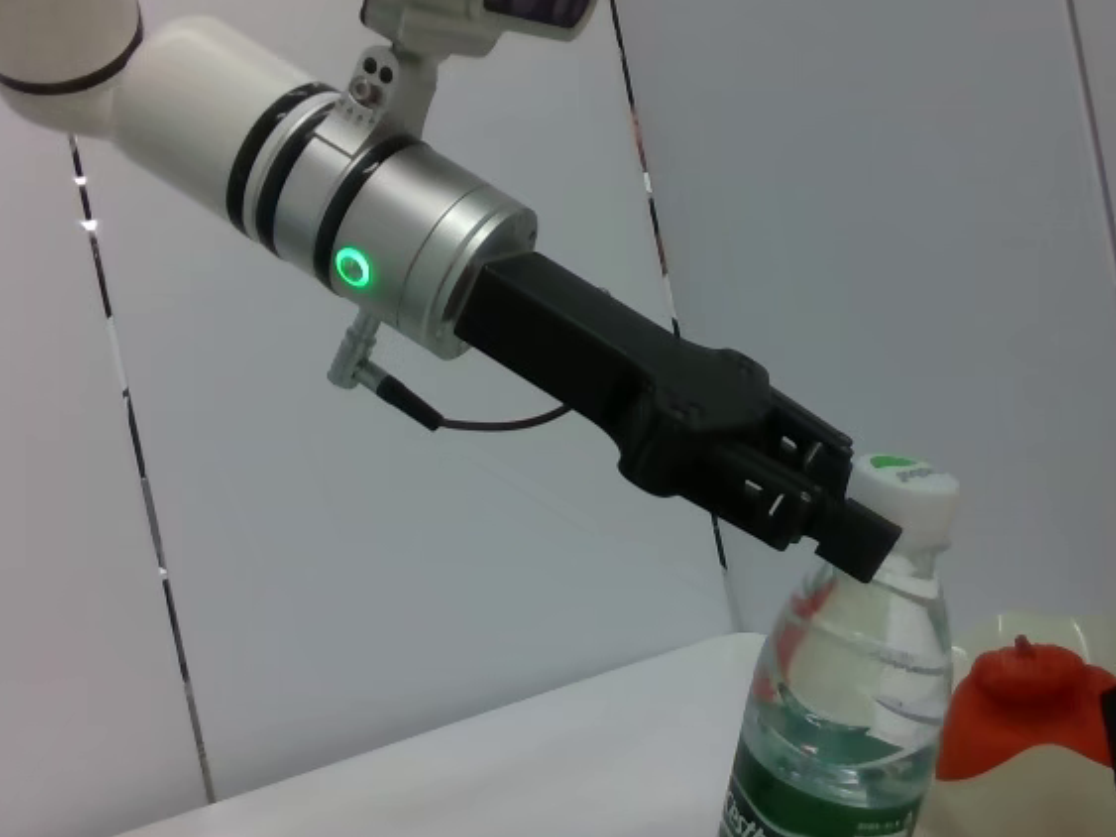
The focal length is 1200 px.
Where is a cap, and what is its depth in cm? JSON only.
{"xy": [914, 496], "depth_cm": 37.4}
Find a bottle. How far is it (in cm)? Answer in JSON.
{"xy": [853, 681], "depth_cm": 36.4}
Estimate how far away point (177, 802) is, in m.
0.797
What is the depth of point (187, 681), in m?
0.803
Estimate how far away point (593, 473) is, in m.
0.917
